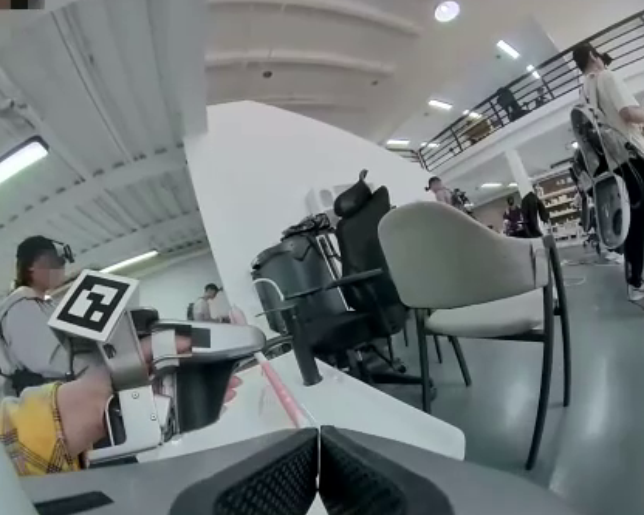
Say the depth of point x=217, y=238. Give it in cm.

190.3 cm

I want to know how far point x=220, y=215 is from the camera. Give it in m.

1.970 m

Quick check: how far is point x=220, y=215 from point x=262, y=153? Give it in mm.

1390 mm

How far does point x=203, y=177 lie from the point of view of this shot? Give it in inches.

77.5 in

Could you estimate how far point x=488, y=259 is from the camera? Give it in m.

0.458 m

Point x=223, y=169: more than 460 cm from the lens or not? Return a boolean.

False

